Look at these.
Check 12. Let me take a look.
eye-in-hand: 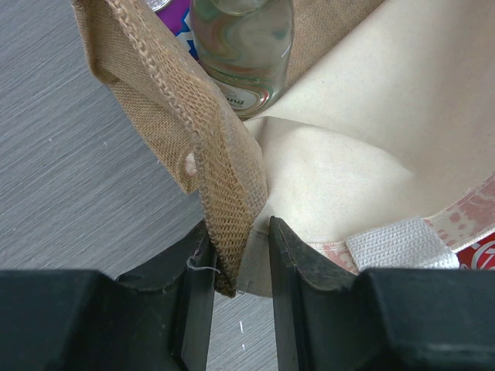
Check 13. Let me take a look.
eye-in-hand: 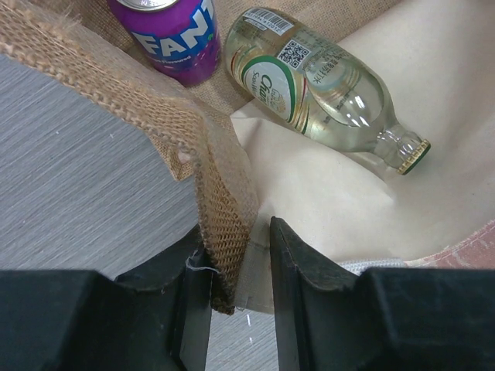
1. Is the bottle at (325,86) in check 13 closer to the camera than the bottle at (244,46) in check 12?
No.
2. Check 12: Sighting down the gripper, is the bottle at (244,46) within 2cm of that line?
No.
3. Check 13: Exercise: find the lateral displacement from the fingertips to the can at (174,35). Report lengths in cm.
4.4cm to the left.
